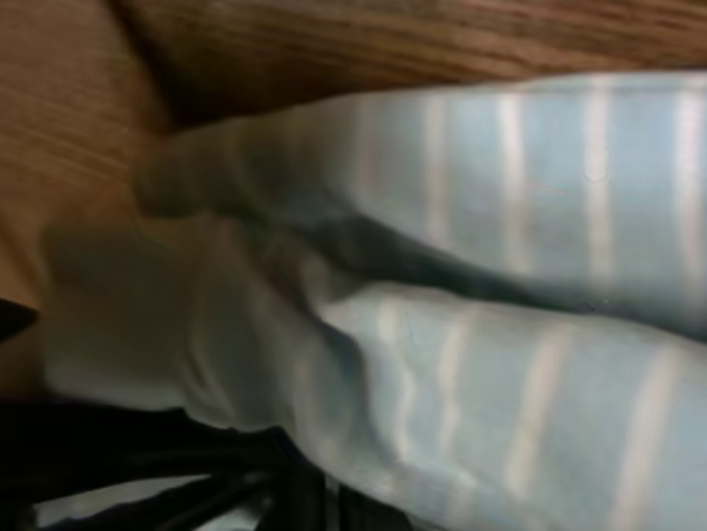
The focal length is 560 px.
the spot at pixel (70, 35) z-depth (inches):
4.7
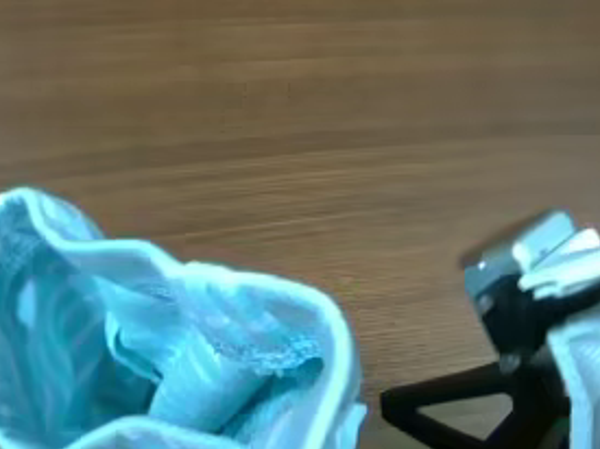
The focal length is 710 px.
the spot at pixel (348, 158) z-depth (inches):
17.3
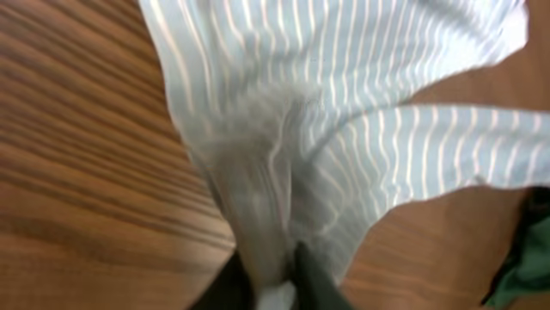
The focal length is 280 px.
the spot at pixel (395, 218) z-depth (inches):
11.7
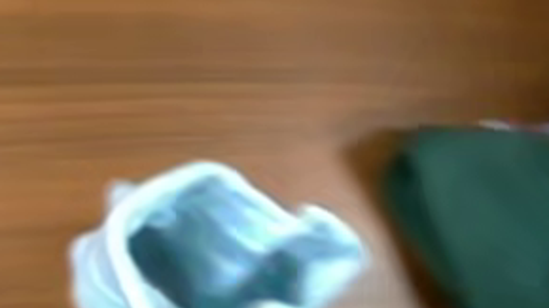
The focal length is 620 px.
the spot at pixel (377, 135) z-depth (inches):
20.4
